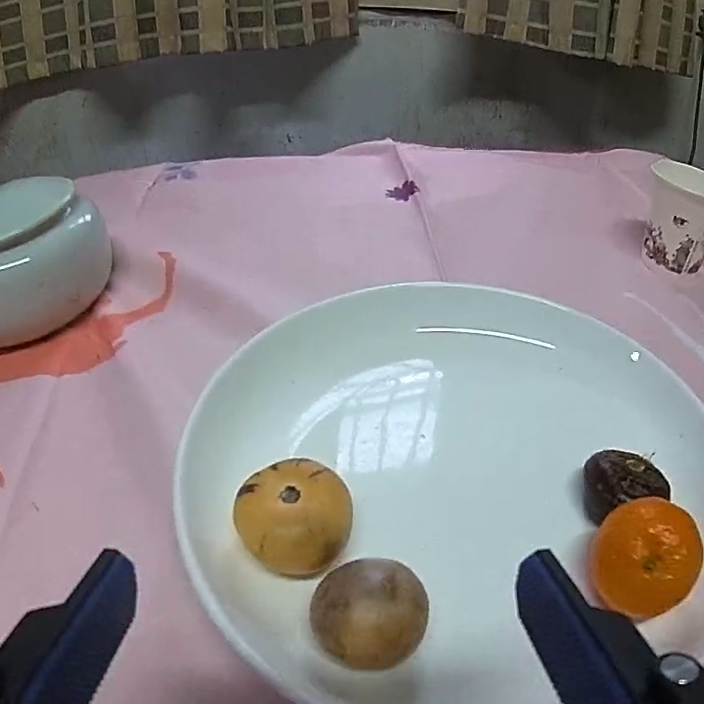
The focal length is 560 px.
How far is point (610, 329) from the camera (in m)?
0.28
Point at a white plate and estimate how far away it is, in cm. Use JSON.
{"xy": [460, 346], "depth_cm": 30.8}
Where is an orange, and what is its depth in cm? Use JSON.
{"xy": [647, 556], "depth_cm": 17.0}
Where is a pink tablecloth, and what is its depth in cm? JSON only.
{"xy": [9, 554], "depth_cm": 22.3}
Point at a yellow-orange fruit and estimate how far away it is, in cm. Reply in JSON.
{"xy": [293, 515], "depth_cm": 20.1}
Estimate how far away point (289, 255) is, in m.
0.39
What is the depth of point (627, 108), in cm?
88.9
